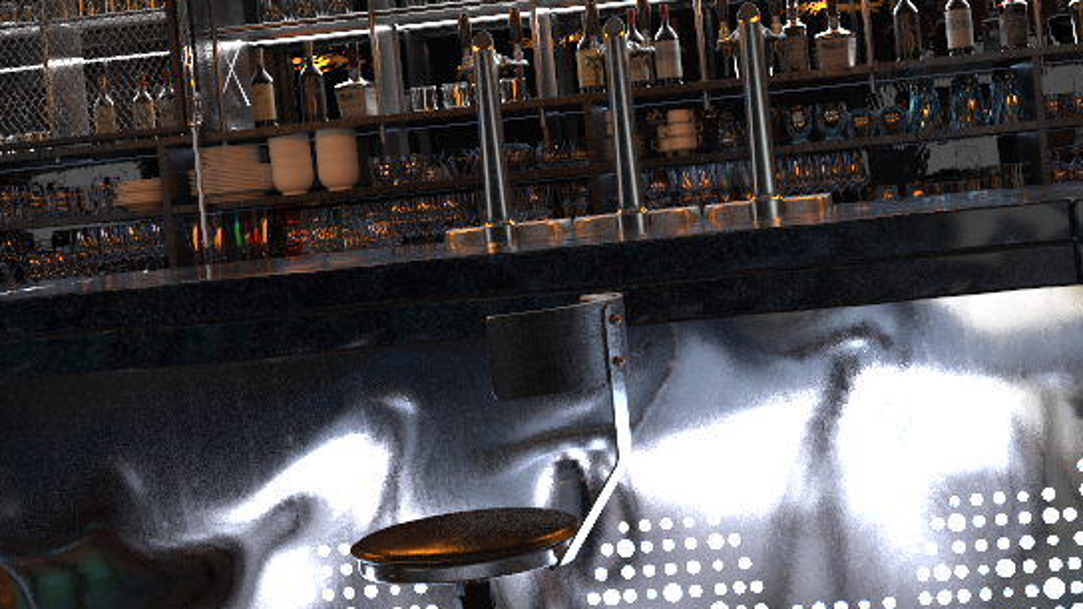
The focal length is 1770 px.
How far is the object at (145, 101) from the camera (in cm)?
640.2
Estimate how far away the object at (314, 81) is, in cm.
628.3
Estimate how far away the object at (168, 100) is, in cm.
637.1
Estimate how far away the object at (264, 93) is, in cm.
633.3
